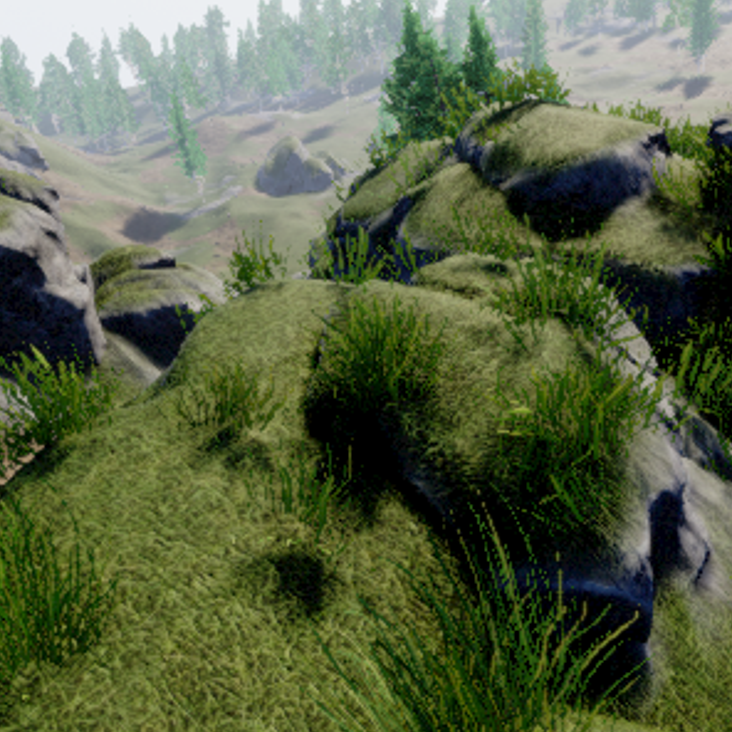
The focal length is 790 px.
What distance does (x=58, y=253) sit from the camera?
1896cm

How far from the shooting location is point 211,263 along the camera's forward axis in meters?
74.2

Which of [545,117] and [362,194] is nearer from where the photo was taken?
[545,117]

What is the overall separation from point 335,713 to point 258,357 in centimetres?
345

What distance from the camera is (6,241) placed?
17.5m

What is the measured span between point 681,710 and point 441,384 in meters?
2.42

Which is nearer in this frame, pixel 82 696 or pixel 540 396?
pixel 82 696

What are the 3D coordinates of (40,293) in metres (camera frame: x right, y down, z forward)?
(-7.90, -1.78, 18.29)

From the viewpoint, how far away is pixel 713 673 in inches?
189

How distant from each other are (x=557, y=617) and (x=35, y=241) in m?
17.3

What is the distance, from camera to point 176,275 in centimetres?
2326

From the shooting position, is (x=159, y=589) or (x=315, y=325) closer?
(x=159, y=589)

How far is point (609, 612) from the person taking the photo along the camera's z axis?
4551 mm

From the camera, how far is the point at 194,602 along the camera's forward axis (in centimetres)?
402

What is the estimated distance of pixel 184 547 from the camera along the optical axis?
4365 millimetres

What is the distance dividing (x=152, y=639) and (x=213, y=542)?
31.1 inches

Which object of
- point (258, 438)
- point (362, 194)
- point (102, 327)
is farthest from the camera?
point (102, 327)

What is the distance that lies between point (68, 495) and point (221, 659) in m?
1.78

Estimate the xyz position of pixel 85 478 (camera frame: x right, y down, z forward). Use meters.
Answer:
(-1.88, 0.74, 5.11)

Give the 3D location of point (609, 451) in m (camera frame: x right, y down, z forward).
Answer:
(1.51, 0.53, 5.26)

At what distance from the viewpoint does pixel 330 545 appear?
4.70 metres

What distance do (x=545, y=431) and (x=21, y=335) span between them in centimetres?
1626

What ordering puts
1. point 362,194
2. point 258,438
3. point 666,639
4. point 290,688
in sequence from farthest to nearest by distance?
point 362,194
point 258,438
point 666,639
point 290,688
